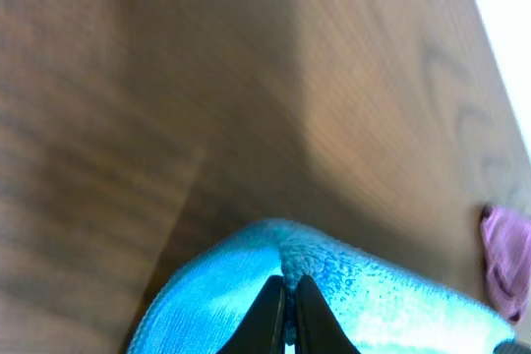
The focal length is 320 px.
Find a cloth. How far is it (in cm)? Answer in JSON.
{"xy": [515, 244], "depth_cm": 47.4}
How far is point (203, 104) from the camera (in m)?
0.141
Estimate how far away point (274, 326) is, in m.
0.064
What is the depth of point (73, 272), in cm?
11.8
